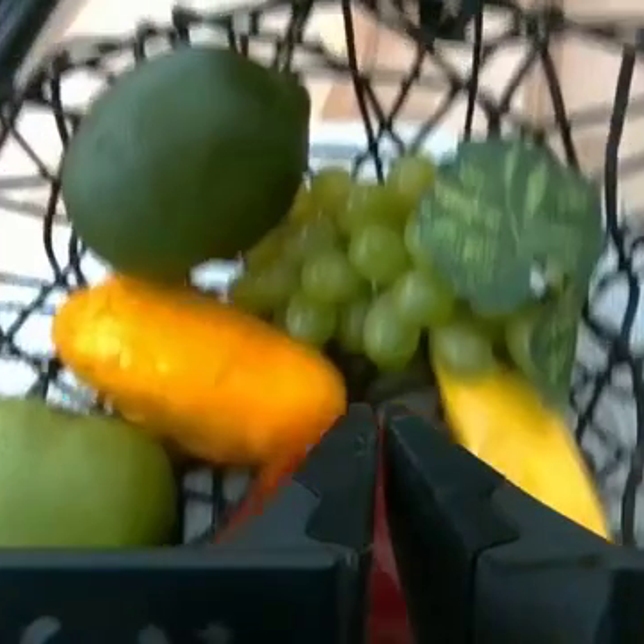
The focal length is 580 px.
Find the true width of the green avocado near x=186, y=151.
Around 0.065m, I'd say.
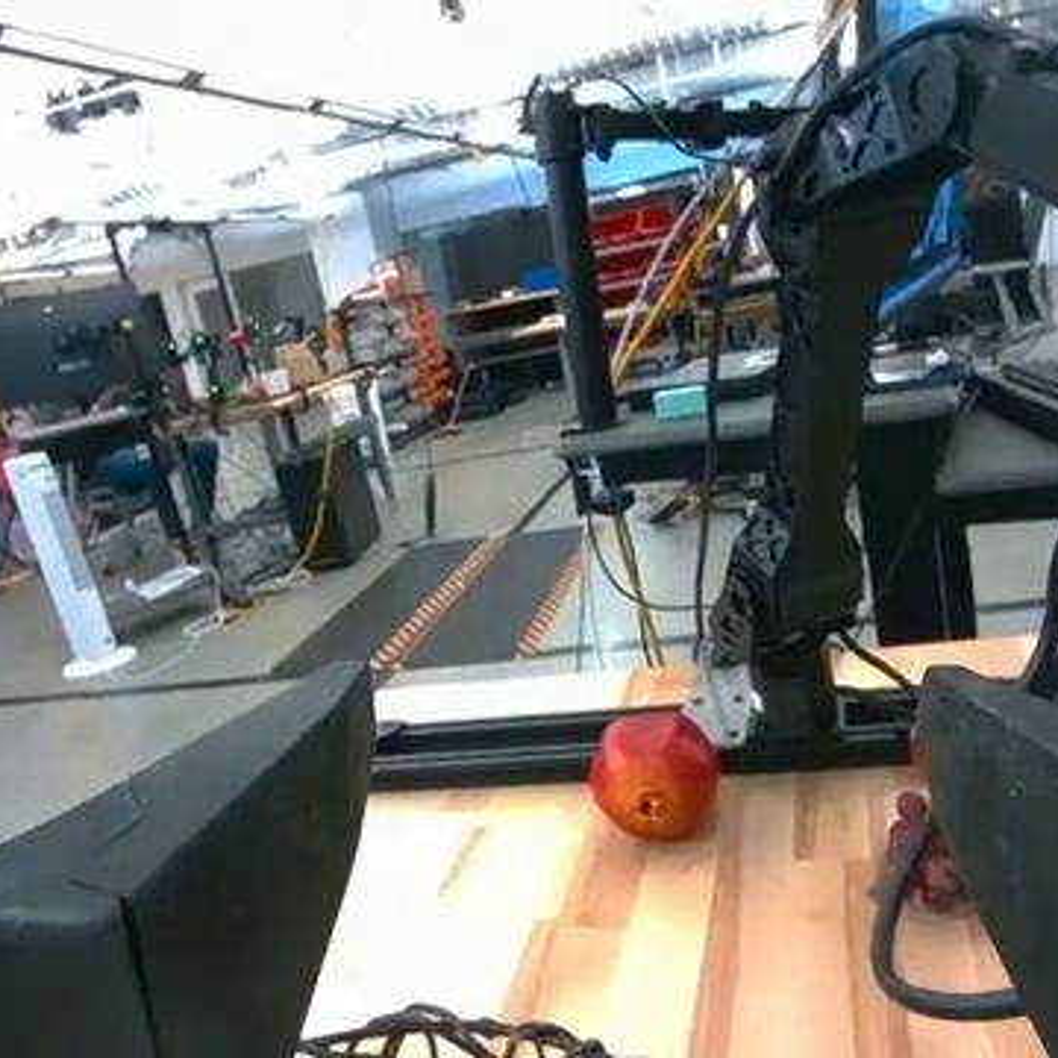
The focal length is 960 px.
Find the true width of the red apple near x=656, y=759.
Around 0.076m, I'd say.
